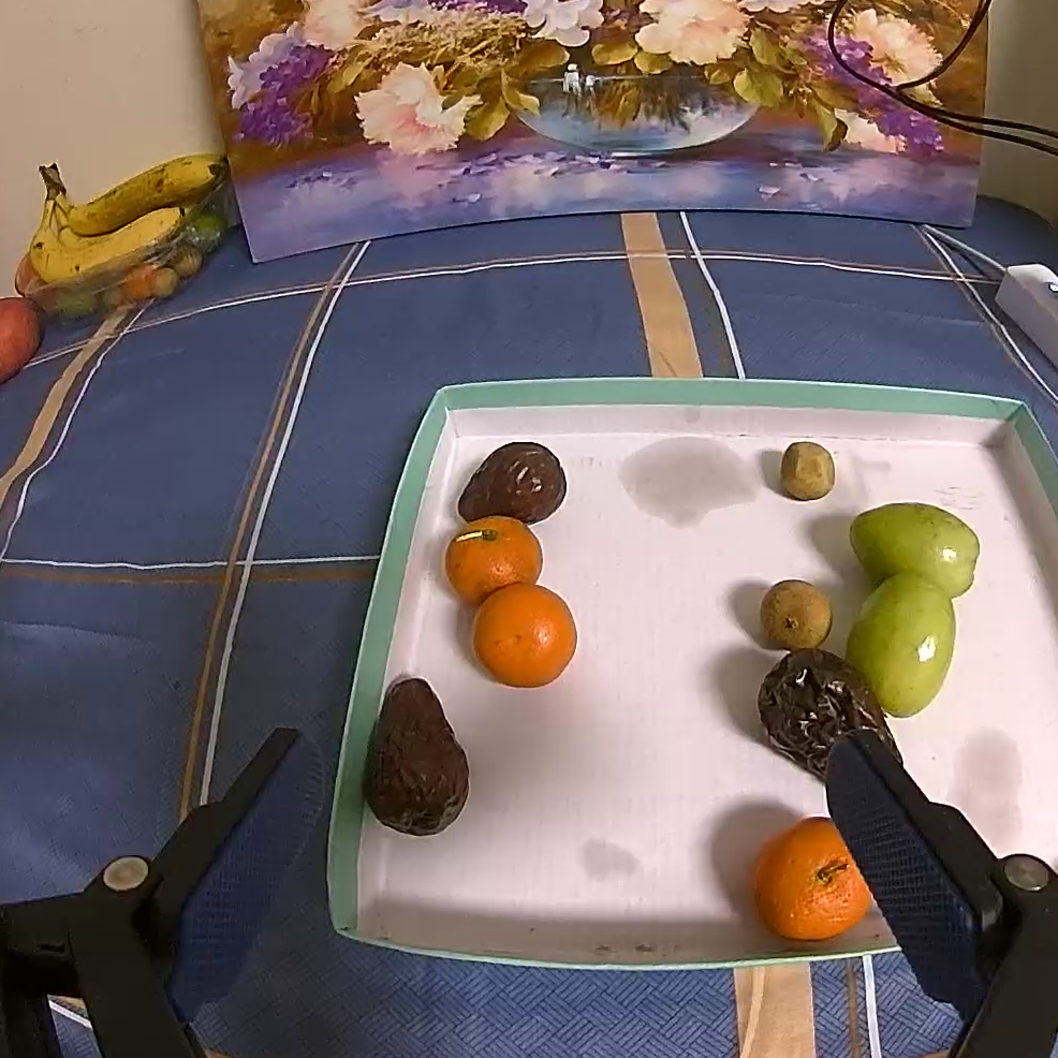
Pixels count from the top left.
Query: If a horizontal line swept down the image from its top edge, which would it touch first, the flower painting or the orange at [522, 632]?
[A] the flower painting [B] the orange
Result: A
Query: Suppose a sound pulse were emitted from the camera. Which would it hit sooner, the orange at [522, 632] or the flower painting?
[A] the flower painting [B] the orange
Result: B
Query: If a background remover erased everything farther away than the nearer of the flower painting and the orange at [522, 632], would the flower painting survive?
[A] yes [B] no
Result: B
